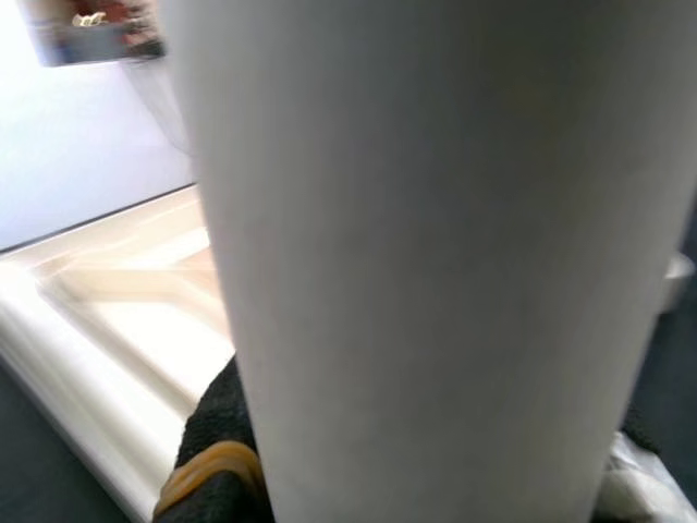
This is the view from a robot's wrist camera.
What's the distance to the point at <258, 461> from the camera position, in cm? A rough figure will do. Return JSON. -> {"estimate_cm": 6}
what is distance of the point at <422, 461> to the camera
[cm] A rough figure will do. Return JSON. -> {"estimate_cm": 6}
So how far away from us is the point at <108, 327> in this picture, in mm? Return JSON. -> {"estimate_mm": 301}
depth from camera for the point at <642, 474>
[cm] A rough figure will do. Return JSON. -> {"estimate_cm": 6}
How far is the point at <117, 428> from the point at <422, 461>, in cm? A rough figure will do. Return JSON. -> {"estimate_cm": 22}
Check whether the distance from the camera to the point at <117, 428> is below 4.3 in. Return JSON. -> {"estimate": false}
